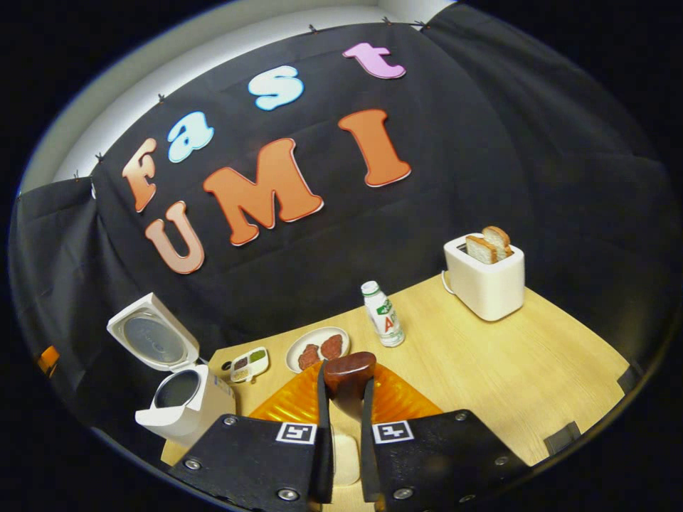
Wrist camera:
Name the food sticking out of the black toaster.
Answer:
Bread slices, but the toaster is white.
is the wooden spoon at pixel x=348, y=370 nearer to camera compared to the small sectioned tray at pixel x=250, y=364
Answer:
yes
What's the depth of the small bottle at pixel x=383, y=313 in this frame? [centimeters]
Answer:
47.8 cm
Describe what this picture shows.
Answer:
A fisheye view shows a gripper with orange fingers holding a dark reddish-brown object over a wooden table with kitchen items, in front of a black curtain decorated with colorful letters.
Could you tell me how far apart the small bottle at pixel x=383, y=313 and the wooden spoon at pixel x=348, y=370 really are? [centimeters]
Answer:
39.9 cm
Report the depth value at the plate at pixel x=317, y=348. [centimeters]
Answer:
62.0 cm
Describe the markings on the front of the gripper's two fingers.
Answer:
Black-and-white square fiducial tags.
